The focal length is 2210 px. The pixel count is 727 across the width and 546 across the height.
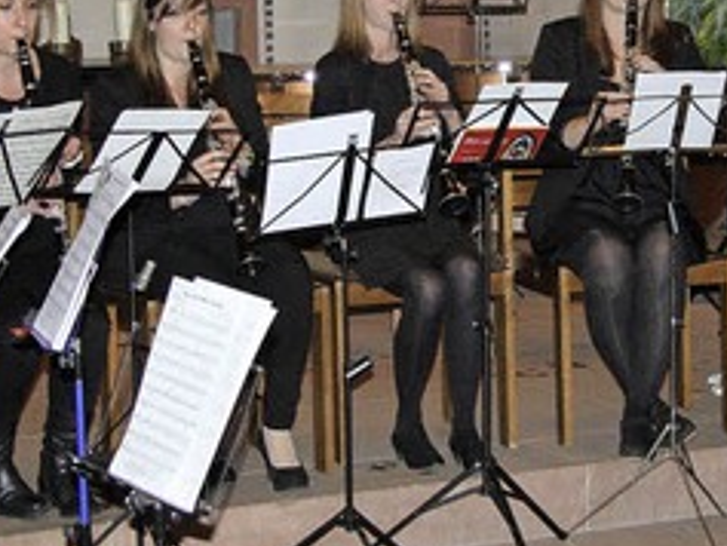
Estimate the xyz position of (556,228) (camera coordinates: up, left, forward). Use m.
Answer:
(0.12, -0.51, 5.84)

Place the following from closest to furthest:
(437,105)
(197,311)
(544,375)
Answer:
(197,311)
(437,105)
(544,375)

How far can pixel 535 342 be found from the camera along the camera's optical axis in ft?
25.5

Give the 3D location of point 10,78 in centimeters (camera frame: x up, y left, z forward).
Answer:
(48, 87, 557)

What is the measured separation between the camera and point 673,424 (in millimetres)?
5571

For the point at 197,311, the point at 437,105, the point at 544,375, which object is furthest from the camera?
the point at 544,375

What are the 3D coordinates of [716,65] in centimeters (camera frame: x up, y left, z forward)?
(59, -100, 620)

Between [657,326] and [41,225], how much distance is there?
5.20 feet

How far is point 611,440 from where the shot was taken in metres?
5.94

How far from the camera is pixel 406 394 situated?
567 cm

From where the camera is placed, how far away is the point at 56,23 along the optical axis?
9.60m

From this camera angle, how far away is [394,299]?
5.77 meters

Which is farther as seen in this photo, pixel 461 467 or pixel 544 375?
pixel 544 375

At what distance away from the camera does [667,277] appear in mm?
5708

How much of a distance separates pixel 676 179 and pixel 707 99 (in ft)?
1.54

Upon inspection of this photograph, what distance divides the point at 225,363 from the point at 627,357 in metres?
2.58

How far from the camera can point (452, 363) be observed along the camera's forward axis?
224 inches

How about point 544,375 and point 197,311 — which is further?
point 544,375

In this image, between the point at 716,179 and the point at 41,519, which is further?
the point at 716,179

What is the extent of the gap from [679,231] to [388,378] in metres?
1.60

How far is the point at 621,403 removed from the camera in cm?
645

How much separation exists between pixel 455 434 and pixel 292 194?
1.11 m

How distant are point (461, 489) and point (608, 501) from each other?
397mm
